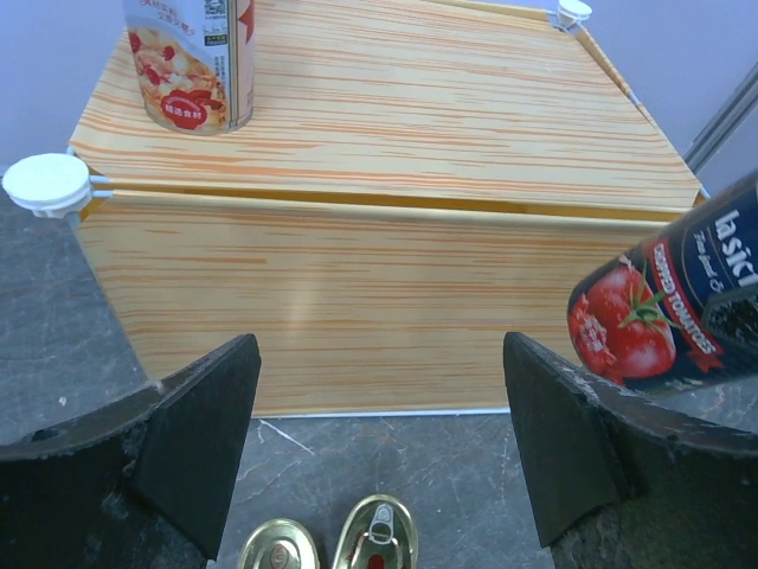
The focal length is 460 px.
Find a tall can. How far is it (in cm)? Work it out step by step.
Position in the image: (193, 46)
Edges: (135, 67), (252, 67)
Size in the image = 252 - 135 = 117 px
Real size ~ 6.2 cm
Depth = focal length * real size / size in the image = 460 * 6.2 / 117 = 24.4 cm
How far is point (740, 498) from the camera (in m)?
0.05
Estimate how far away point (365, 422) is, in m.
0.50
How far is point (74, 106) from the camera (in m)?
0.59
